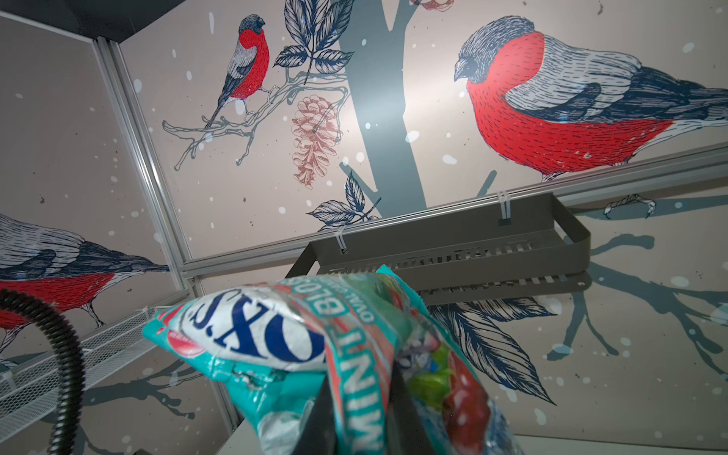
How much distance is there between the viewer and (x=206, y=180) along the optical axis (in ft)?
2.003

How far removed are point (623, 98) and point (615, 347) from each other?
1.194ft

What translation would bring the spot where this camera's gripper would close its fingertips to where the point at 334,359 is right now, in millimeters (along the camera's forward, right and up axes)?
(-22, -7, 15)

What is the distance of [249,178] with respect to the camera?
0.578 metres

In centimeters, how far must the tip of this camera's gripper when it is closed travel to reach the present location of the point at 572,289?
30.1

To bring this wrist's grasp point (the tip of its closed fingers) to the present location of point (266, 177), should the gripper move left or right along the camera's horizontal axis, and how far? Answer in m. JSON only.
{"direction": "left", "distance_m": 0.213}

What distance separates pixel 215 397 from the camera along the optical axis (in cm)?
69.8

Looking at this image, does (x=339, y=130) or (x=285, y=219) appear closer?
(x=339, y=130)

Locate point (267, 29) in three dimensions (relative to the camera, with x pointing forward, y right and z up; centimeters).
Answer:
(50.1, -18.7, 35.8)

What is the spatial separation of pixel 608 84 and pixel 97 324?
3.177 feet

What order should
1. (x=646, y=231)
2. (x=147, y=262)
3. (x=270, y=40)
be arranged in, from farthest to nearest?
(x=147, y=262), (x=270, y=40), (x=646, y=231)

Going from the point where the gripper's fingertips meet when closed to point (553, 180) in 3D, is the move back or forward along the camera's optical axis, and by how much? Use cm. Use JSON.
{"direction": "forward", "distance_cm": 27.5}

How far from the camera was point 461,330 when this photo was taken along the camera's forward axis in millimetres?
499

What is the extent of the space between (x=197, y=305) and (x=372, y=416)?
7.2 centimetres

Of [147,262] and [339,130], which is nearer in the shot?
[339,130]

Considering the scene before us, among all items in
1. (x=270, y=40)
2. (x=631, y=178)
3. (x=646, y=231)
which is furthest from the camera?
(x=270, y=40)

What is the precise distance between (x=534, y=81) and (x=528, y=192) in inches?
6.37

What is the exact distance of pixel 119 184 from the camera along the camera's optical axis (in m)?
0.584

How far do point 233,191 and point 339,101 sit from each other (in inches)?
12.48

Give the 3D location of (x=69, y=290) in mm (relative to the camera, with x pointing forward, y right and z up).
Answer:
(485, -560, -120)

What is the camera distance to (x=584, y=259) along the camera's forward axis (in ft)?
0.880

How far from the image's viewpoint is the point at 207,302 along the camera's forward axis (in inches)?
3.63

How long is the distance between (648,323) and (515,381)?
223 mm

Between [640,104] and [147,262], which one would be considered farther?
[147,262]

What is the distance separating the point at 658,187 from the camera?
0.323 m

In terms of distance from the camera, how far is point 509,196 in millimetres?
370

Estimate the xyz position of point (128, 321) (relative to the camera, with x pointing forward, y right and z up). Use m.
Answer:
(0.524, -0.483, -0.189)
